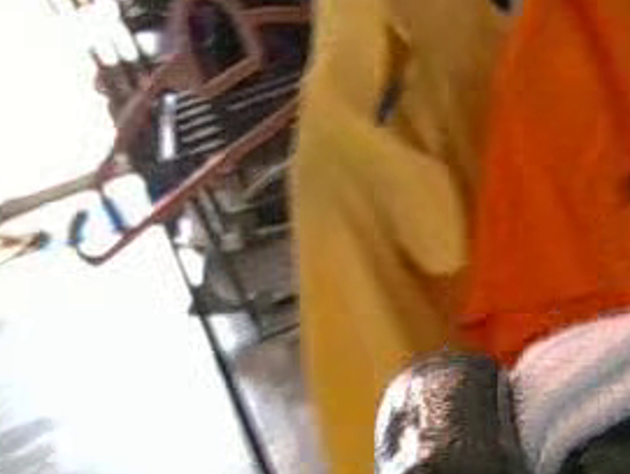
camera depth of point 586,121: 0.589 m.
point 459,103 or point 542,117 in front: Point 542,117.
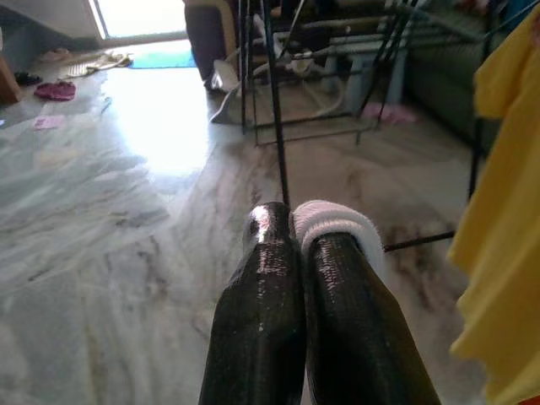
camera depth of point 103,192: 1.241 m.
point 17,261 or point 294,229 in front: Point 294,229.
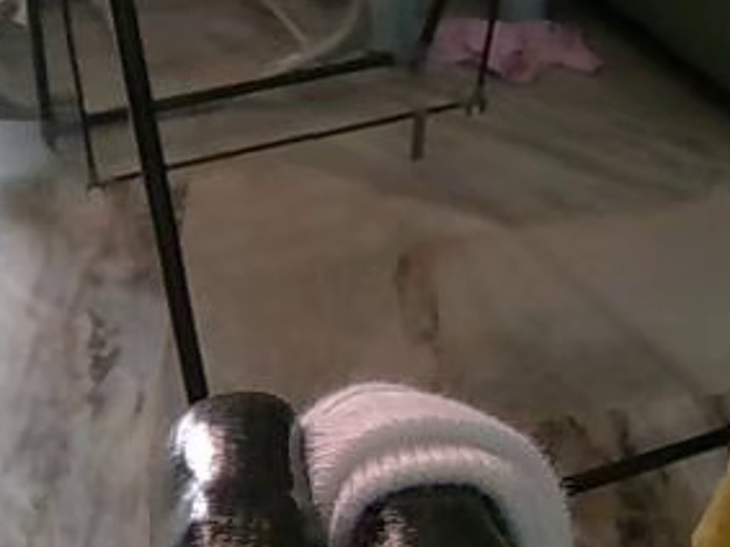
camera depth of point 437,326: 1.184 m.
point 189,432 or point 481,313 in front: Point 189,432.
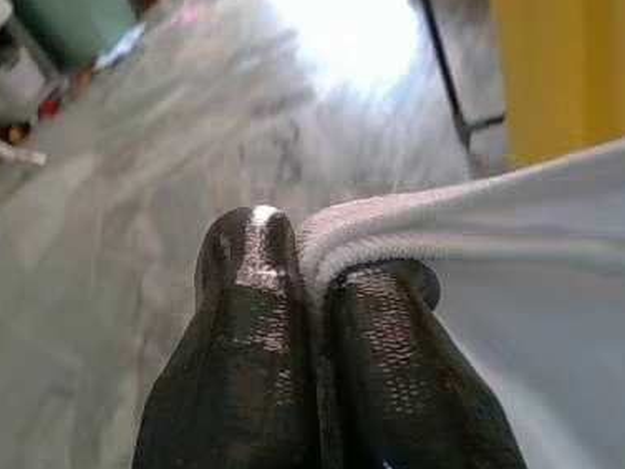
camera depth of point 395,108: 1.480 m.
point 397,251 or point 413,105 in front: Point 397,251.
